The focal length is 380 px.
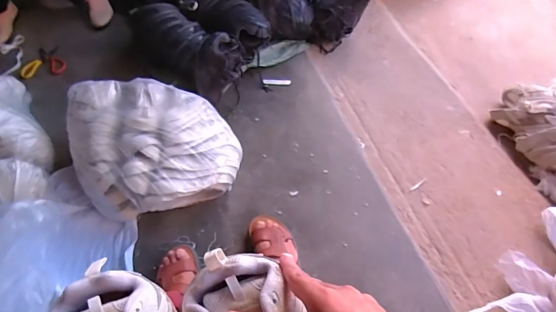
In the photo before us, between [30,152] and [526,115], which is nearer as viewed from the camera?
[30,152]

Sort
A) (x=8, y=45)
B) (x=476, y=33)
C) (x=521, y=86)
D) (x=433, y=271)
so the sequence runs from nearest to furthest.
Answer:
(x=433, y=271), (x=521, y=86), (x=8, y=45), (x=476, y=33)

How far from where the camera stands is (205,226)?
36.83 inches

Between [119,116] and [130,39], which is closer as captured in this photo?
[119,116]

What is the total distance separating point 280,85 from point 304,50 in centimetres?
16.0

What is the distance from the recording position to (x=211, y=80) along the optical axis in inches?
42.88

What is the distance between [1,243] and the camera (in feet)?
2.31

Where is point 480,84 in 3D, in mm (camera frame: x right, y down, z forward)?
(641, -225, 1259)

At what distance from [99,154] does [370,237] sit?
0.69 m

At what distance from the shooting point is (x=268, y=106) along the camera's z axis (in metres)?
1.19

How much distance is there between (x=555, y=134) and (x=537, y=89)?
157mm

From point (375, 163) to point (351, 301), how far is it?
0.81m

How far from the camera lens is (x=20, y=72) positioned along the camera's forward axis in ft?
3.88

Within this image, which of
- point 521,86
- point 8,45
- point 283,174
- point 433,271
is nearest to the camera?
point 433,271

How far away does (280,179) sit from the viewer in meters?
1.03

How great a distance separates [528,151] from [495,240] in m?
0.30

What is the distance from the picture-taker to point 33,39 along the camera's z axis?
4.331 feet

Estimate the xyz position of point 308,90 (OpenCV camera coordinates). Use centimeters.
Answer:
(9.6, -20.7, 122.2)

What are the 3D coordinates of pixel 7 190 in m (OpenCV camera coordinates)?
(-0.659, 0.085, 0.875)

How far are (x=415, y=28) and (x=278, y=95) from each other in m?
0.63

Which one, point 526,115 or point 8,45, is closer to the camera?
point 526,115

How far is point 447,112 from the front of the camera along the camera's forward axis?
119.4 cm

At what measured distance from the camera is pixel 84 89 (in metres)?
0.99
